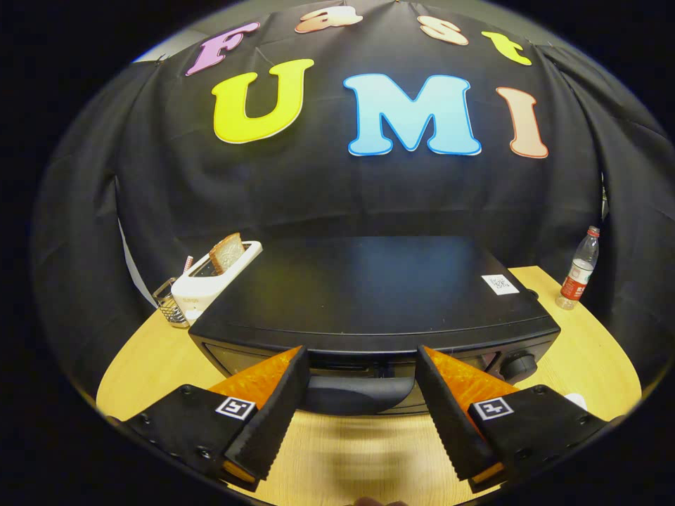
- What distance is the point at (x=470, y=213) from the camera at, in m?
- 0.52 m
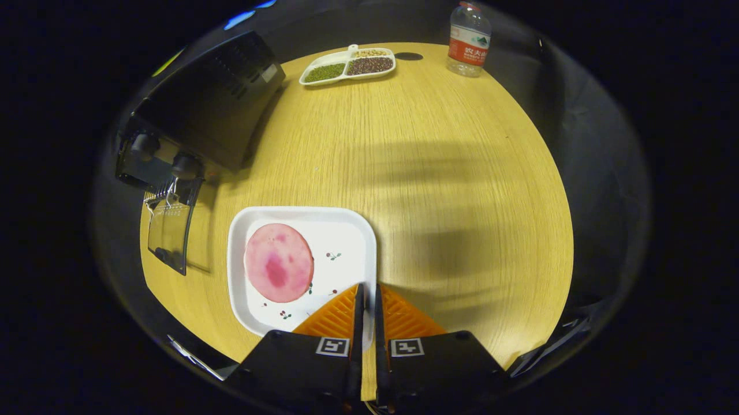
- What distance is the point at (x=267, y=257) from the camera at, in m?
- 0.15 m
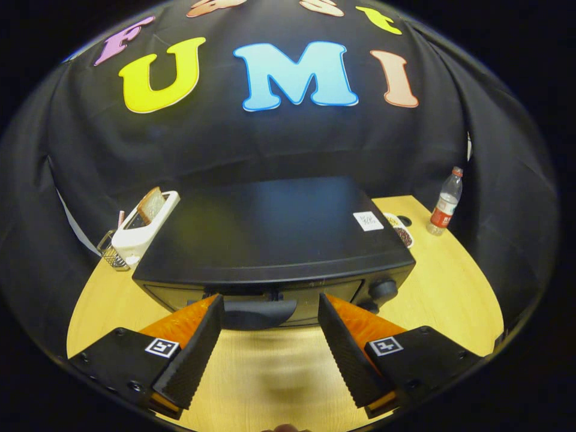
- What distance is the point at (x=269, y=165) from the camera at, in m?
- 0.59 m
